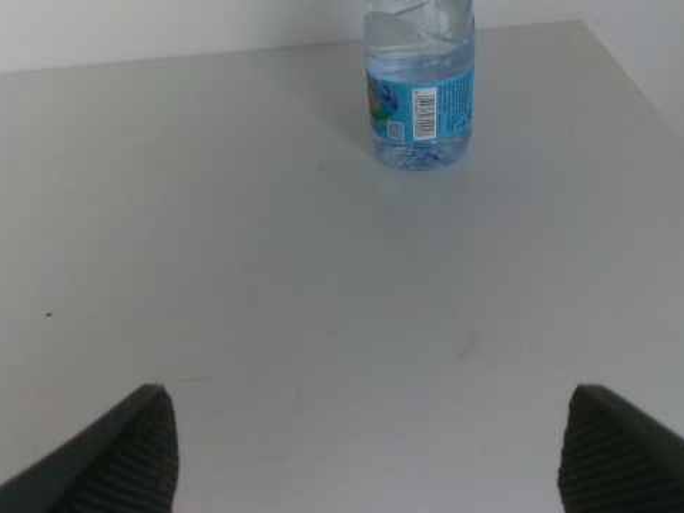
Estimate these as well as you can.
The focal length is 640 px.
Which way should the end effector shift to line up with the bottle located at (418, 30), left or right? right
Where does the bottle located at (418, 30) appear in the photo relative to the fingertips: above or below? above
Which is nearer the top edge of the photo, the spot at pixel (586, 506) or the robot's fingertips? the robot's fingertips
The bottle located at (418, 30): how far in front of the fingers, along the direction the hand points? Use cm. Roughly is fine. 28
